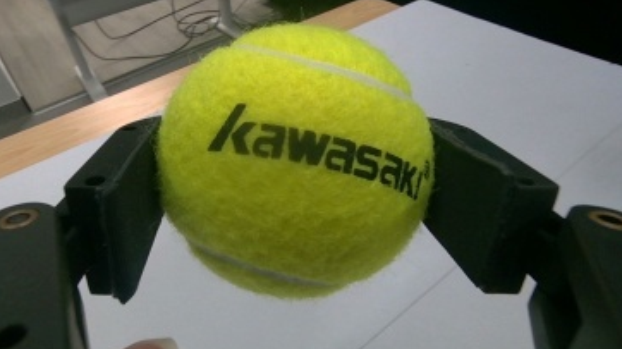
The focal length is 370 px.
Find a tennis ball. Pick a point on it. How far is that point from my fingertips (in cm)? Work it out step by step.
Where the fingertips would meet: at (282, 159), depth ≈ 10.8 cm
Tennis ball: at (294, 141), depth ≈ 6.0 cm
Forward = object depth - fingertip depth = 6.0 - 10.8 = -4.8 cm
Right of the fingertips ≈ 0.0 cm
Down from the fingertips ≈ -0.1 cm
Straight-line distance = sqrt(forward^2 + right^2 + down^2) = sqrt((-4.8)^2 + 0.0^2 + (-0.1)^2) = 4.8 cm
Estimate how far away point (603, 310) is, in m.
0.052
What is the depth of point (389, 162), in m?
0.065
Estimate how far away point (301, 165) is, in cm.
6.0
